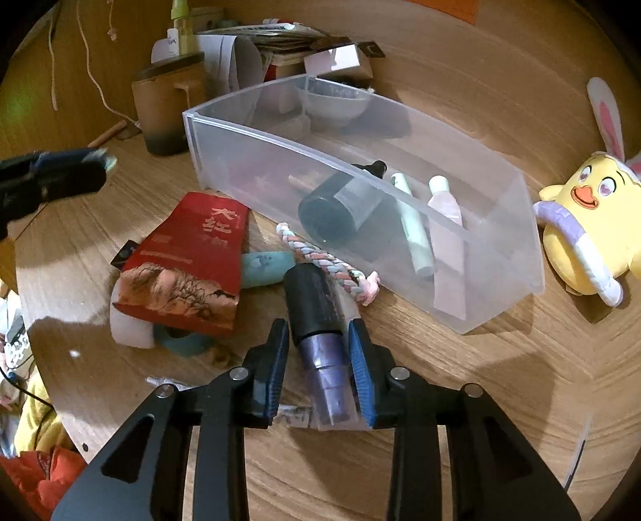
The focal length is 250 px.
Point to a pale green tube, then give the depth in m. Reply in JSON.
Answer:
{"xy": [412, 225], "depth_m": 0.114}

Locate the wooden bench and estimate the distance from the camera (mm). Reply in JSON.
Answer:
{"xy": [461, 380], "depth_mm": 129}

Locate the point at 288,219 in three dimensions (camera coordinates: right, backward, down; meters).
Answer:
(-0.020, -0.174, -0.033)

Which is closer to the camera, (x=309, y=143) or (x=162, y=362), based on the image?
(x=162, y=362)

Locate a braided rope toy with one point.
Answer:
(321, 257)

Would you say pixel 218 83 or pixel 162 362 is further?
pixel 218 83

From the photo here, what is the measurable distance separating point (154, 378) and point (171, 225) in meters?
0.094

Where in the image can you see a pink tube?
(444, 213)

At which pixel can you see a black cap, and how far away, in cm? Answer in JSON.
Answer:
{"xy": [316, 321], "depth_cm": 11.6}

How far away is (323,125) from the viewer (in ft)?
0.859

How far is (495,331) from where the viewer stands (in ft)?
0.496

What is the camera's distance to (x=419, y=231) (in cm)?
11.4

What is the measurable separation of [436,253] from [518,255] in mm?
70

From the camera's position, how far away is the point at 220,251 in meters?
0.132

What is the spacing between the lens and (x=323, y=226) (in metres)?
0.157

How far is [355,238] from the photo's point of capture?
0.148 metres

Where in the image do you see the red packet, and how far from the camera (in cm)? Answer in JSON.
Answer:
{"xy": [188, 257], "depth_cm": 10.8}

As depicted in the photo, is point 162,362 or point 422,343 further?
point 422,343

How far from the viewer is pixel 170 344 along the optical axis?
0.368 ft

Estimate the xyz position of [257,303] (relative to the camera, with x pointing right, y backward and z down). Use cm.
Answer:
(-3.6, -14.9, 2.3)

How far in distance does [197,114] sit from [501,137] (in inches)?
14.16

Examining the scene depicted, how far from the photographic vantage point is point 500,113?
0.689 ft

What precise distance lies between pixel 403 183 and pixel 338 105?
12.3cm
